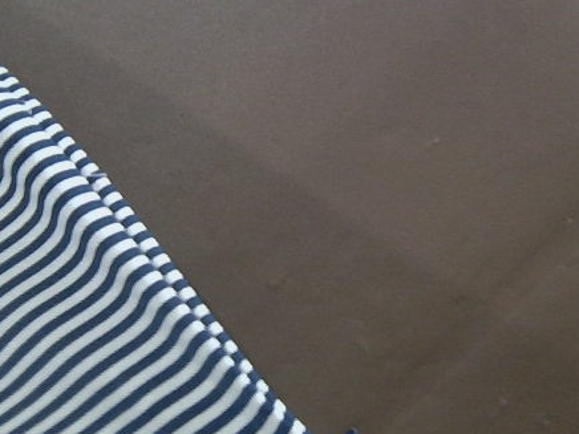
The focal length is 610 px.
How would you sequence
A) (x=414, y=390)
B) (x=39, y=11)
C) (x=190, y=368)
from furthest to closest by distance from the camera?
(x=39, y=11) > (x=414, y=390) > (x=190, y=368)

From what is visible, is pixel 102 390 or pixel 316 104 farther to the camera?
pixel 316 104

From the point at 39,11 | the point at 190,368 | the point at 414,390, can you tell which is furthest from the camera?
the point at 39,11

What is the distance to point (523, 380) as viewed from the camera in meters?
0.20

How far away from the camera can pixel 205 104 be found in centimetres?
22.1

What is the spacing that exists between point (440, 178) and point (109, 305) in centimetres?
11.6

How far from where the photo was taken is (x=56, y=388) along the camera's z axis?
169 millimetres

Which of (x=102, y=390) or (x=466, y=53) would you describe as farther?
(x=466, y=53)

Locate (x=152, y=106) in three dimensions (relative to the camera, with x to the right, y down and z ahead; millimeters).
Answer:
(-49, -40, 222)

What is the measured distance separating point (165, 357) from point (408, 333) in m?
0.09

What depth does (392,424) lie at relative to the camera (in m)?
0.20

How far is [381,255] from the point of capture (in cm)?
21.1

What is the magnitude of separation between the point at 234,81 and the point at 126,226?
74 millimetres

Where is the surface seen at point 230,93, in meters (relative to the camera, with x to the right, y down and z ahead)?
(-0.021, -0.044, 0.220)

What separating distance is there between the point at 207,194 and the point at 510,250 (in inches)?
4.20

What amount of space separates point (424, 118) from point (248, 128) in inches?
2.44

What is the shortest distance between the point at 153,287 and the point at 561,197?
0.14m

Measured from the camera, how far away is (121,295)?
0.17m

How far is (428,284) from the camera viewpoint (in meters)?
0.21

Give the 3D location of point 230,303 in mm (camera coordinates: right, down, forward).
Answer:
(-20, 30, 213)

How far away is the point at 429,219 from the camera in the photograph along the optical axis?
0.692 ft

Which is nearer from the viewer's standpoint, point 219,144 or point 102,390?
point 102,390

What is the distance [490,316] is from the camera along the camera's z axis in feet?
0.68
